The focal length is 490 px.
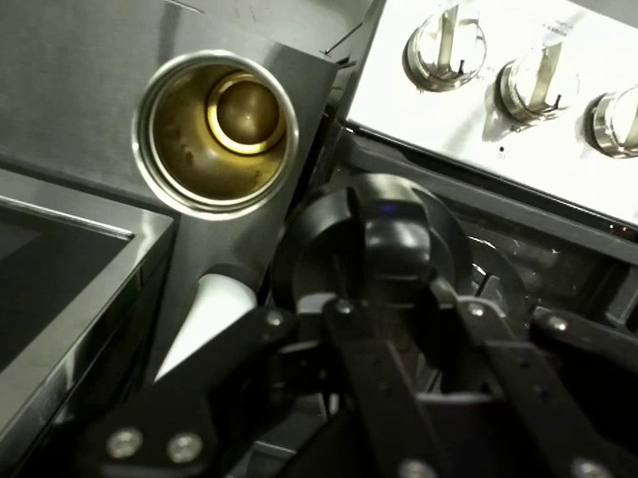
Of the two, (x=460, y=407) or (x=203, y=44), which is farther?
(x=203, y=44)

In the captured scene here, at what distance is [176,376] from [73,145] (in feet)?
1.224

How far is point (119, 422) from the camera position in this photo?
3.31 inches

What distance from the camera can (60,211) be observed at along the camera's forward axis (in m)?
0.346

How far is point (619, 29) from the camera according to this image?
14.43 inches

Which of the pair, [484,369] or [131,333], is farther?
[131,333]

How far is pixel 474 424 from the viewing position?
0.091m

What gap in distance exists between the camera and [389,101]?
339 millimetres

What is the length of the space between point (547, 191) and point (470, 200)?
0.234 ft

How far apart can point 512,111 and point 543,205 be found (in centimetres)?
7.1

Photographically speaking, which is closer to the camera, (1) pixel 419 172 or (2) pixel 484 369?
(2) pixel 484 369

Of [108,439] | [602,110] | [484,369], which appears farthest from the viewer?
[602,110]

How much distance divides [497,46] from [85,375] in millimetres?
339

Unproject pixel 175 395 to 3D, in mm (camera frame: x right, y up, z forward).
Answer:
(-27, -30, 91)

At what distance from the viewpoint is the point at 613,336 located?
12.0 cm

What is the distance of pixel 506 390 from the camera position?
0.092 m

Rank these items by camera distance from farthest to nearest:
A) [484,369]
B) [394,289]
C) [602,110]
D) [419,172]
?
[602,110]
[419,172]
[394,289]
[484,369]

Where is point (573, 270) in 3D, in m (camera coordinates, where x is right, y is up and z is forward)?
(0.217, -0.027, 0.427)

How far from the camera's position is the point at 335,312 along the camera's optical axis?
126 mm

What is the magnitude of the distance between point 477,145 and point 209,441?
0.314m

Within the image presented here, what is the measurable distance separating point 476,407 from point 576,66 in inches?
12.02

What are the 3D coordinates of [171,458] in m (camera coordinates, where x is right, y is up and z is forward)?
(-0.025, -0.037, 0.082)

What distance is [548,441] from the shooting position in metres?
0.076
